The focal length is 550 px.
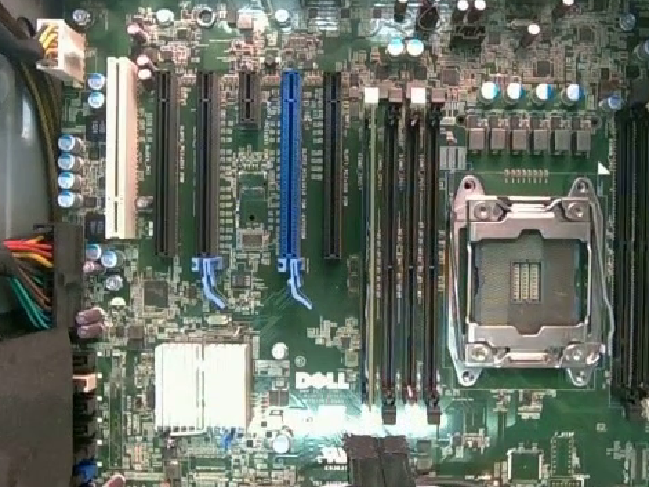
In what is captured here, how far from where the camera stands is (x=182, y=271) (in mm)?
276

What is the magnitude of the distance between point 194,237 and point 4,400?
10.7cm

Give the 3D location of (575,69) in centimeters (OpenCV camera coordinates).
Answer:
(12.5, -8.7, 26.5)

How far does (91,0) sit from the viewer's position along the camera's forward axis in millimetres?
277

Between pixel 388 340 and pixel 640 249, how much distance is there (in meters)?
0.132

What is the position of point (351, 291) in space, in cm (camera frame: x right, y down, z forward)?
(1.4, 2.4, 27.1)

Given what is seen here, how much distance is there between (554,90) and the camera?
266mm

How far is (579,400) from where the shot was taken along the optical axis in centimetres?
26.5

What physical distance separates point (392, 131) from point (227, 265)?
4.16 inches

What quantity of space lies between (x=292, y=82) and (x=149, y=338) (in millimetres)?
146

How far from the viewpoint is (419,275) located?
0.268 metres

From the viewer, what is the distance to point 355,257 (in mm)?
271

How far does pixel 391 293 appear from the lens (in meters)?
0.268

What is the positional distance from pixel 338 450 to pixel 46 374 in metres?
0.139

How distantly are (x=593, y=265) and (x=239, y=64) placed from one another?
203mm

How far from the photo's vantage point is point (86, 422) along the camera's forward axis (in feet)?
0.892

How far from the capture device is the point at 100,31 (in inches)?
10.91

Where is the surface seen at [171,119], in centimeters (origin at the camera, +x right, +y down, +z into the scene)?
(-7.4, -6.0, 26.7)
